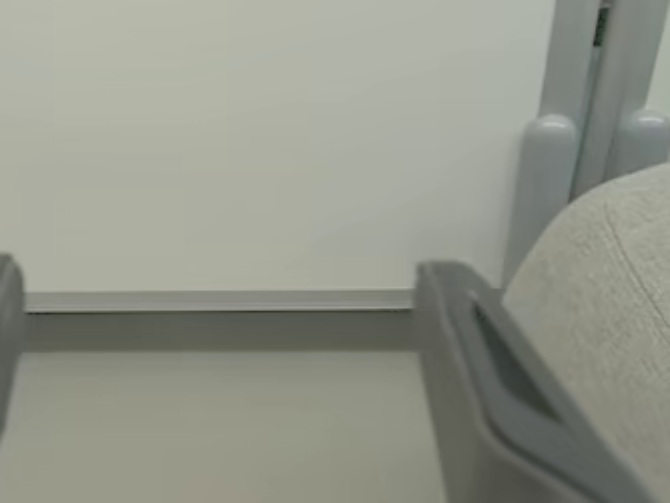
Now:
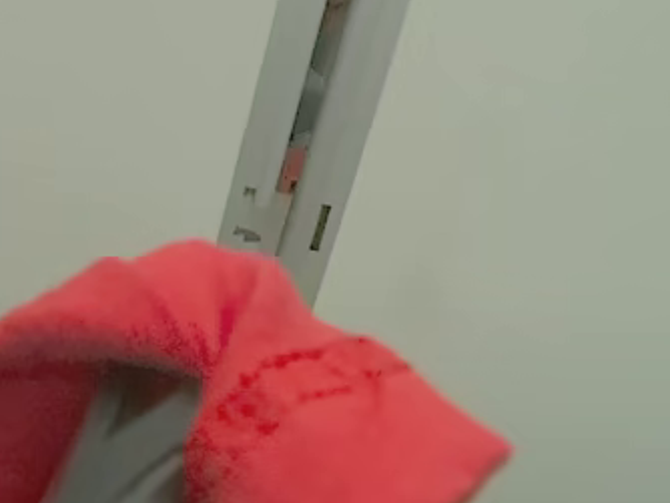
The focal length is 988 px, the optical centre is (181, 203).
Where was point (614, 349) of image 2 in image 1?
out of view
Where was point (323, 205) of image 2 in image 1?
out of view
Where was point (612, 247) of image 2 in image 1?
out of view
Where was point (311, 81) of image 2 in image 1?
out of view
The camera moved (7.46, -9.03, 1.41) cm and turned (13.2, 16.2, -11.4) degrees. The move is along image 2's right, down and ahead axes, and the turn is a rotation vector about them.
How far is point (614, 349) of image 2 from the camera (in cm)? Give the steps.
In image 1: out of view, so can't triangulate
Estimated depth ≈ 76.3 cm
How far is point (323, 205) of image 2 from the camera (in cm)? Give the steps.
In image 1: out of view, so can't triangulate
Estimated depth ≈ 70.3 cm
